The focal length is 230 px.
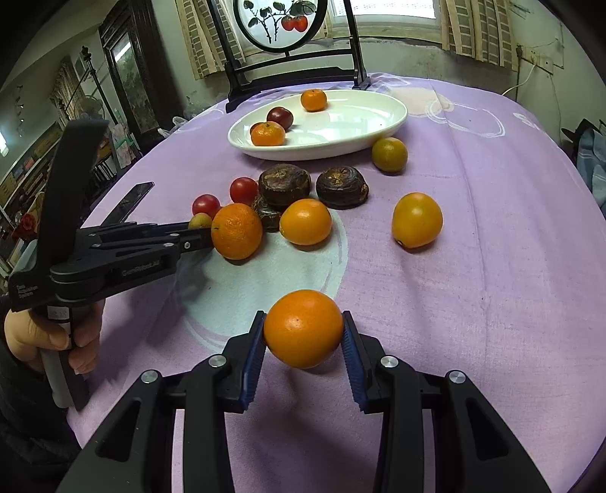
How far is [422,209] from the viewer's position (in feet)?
0.462

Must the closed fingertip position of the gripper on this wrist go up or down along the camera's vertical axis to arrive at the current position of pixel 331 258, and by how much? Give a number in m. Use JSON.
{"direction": "up", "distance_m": 0.036}

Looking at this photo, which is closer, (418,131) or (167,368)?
(167,368)

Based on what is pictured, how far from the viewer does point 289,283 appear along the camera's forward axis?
0.538 feet

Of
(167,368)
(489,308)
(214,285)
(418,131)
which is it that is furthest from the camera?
(418,131)

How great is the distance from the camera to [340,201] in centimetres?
18.8

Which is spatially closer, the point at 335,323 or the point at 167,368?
the point at 335,323

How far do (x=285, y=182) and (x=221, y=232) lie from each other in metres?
0.061

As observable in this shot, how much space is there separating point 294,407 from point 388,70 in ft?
4.035

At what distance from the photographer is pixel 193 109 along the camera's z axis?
1269mm

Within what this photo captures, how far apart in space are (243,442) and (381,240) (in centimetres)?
16.7

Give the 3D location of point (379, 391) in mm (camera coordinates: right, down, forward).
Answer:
(24, 43, 64)

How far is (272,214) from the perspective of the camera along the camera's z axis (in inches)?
7.38

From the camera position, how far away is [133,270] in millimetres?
104

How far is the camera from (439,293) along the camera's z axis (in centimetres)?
13.4

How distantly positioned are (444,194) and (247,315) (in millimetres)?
199

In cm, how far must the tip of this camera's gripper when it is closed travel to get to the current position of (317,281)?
3.8

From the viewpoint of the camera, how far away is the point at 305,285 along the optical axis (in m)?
0.160

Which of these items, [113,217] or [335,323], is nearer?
[335,323]

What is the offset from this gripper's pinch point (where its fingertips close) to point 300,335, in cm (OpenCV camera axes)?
(-0.3, -0.4, -3.4)

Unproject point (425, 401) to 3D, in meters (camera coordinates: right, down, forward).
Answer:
(0.041, 0.049, 0.061)

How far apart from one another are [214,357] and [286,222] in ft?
0.372

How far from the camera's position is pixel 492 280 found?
0.126 meters

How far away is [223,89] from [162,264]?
4.889 feet

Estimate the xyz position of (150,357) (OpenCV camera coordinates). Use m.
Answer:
(-0.123, 0.079, 0.145)

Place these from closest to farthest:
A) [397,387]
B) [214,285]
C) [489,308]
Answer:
[397,387] < [489,308] < [214,285]

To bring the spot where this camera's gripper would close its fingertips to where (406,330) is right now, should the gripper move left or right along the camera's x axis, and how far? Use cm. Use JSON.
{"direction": "right", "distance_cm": 6.0}
